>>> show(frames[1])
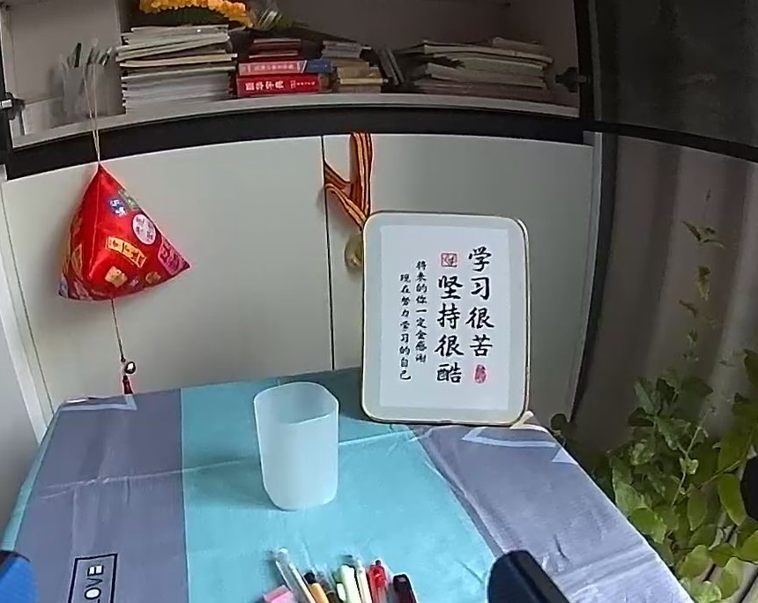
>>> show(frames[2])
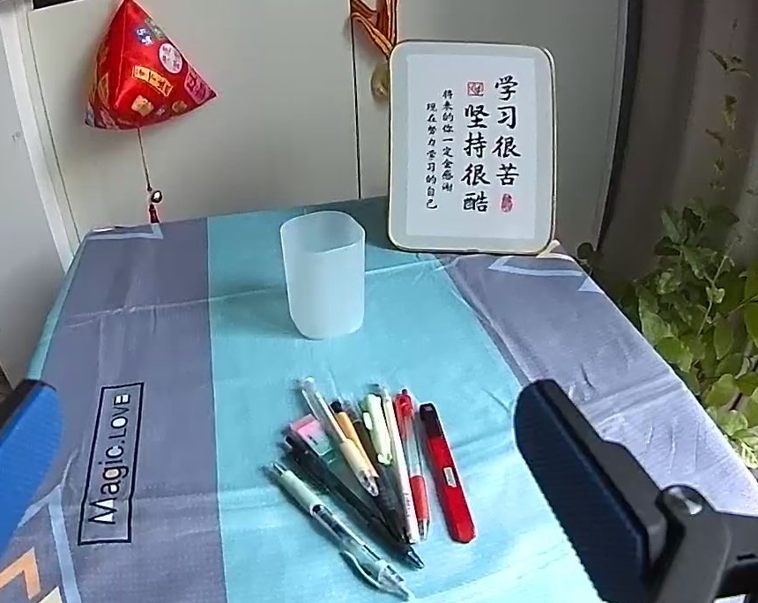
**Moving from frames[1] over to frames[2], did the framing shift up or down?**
down

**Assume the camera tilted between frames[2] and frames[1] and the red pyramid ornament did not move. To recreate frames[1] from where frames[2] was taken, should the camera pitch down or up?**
up

